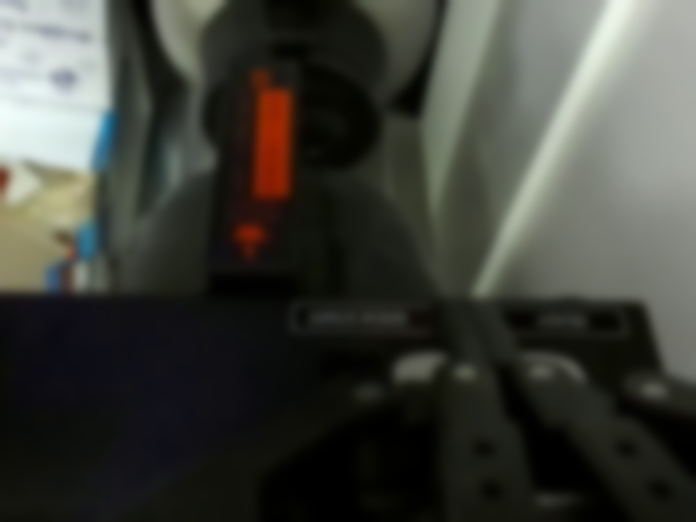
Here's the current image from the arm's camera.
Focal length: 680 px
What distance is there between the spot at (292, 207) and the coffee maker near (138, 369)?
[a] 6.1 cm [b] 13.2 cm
a
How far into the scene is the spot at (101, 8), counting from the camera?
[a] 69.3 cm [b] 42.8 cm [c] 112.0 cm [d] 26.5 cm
b
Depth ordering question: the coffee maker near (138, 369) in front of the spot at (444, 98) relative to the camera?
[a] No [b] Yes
b
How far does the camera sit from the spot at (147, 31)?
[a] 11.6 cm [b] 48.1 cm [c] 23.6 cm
b
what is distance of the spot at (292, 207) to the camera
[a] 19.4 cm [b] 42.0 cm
a
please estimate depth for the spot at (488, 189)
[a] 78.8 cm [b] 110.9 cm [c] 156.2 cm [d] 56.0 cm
d
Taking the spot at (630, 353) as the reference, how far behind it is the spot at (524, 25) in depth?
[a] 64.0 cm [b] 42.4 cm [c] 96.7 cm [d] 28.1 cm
d
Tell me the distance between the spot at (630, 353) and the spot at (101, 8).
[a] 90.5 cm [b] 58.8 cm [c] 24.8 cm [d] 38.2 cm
d
